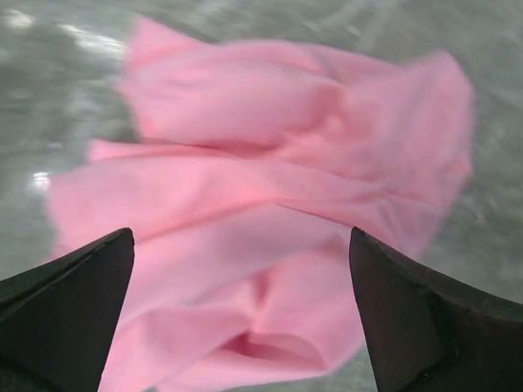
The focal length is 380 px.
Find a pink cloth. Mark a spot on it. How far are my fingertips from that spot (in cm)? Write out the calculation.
Where the fingertips would meet: pixel (239, 237), depth ≈ 14.9 cm
Pink cloth: pixel (280, 145), depth ≈ 25.4 cm
Ahead = object depth - fingertip depth = 25.4 - 14.9 = 10.5 cm
Right of the fingertips ≈ 2.4 cm
Down from the fingertips ≈ -5.0 cm
Straight-line distance = √(ahead² + right² + down²) = √(10.5² + 2.4² + (-5.0)²) = 11.9 cm
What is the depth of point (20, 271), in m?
0.292
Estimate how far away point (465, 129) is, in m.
0.258
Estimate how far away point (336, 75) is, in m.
0.256
